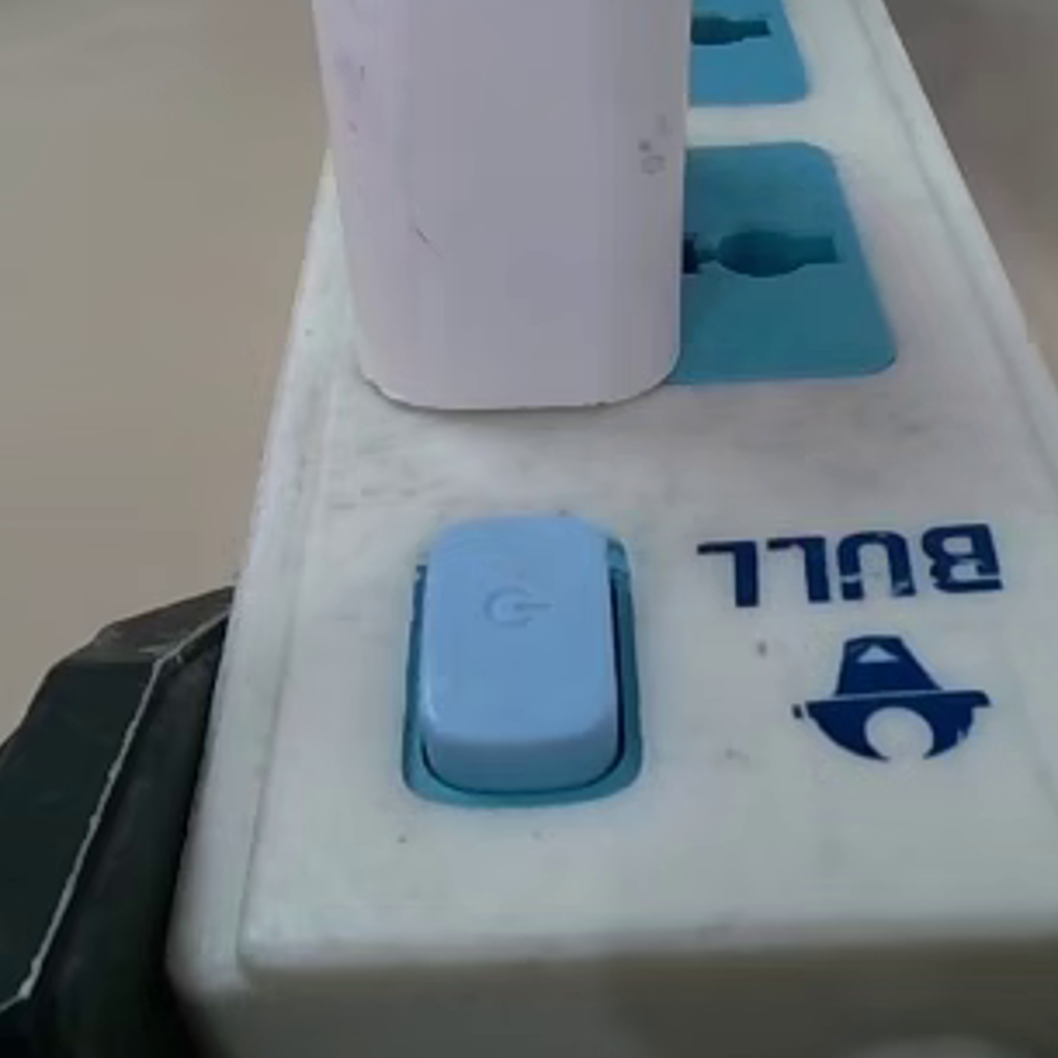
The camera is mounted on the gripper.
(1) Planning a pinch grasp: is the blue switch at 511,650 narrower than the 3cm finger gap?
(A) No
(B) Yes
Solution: (B)
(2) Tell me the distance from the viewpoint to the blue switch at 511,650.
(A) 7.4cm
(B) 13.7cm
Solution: (A)
